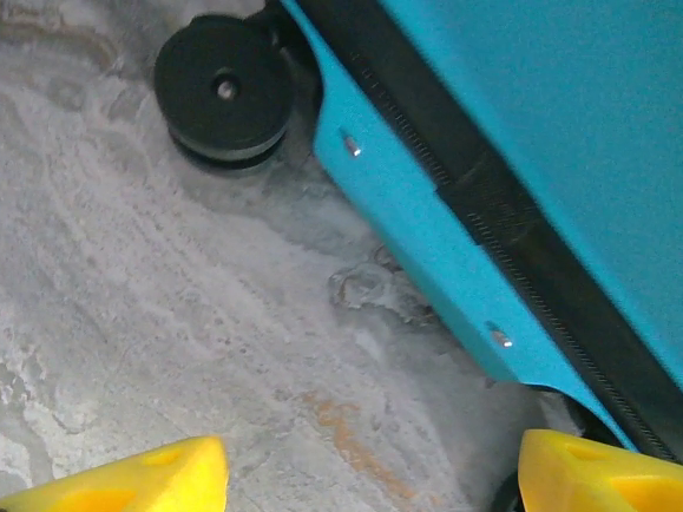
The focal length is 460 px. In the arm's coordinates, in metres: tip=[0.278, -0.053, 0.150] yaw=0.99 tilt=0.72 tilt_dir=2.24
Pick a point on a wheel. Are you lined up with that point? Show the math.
Wheel: pixel (222, 81)
Spot straight below the gripper: (295, 421)
Offset right in the image ≈ -0.041 m
Offset up in the image ≈ 0.143 m
Image right, in the arm's axes = (cos(yaw), sin(yaw)) = (cos(0.99), sin(0.99)) = (0.549, 0.836)
Image up, in the arm's axes = (-sin(yaw), cos(yaw)) = (-0.836, 0.549)
Move = offset right × image right + offset up × image up = -0.041 × (0.549, 0.836) + 0.143 × (-0.836, 0.549) = (-0.142, 0.044) m
Target = tip + move = (0.278, -0.053) + (-0.142, 0.044) = (0.136, -0.009) m
Distance to move = √((-0.142)² + 0.044²) = 0.149 m
Lined up (within 0.02 m)? 0.149 ≥ 0.02, so no
